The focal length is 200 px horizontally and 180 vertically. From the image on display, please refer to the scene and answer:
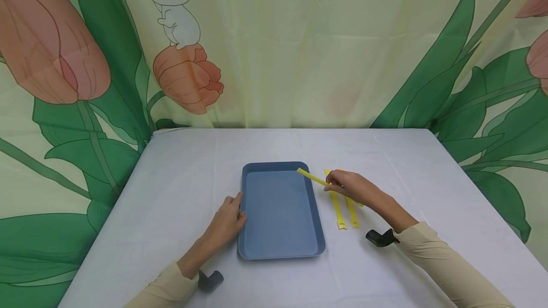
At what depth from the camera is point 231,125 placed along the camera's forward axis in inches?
29.98

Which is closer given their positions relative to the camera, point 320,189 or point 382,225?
point 382,225

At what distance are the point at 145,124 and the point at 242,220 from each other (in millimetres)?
519

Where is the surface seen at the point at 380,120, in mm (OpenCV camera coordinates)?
(412, -142, 755)

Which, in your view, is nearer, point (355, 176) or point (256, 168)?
point (355, 176)

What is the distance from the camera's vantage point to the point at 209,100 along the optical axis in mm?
693

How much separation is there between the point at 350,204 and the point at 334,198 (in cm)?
4.1

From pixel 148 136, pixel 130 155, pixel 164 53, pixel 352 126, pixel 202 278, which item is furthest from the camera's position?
pixel 352 126

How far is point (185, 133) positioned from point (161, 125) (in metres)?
0.121

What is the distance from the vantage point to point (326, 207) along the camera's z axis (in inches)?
20.80

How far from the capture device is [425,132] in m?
0.755

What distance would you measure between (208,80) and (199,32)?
14.8 centimetres

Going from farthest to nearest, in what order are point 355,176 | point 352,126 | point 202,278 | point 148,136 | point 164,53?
point 352,126 → point 148,136 → point 164,53 → point 355,176 → point 202,278

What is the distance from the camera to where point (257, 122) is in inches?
29.00

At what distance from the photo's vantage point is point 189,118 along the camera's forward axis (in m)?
0.749

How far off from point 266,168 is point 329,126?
353mm

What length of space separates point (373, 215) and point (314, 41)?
508mm

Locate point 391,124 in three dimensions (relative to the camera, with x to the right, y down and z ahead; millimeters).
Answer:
(461, -124, 767)

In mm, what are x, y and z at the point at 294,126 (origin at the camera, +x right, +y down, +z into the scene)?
(88, -119, 764)

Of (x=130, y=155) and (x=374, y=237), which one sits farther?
(x=130, y=155)

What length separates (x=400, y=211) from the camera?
0.392 metres

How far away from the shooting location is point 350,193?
1.435 ft

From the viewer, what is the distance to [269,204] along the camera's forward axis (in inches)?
20.54
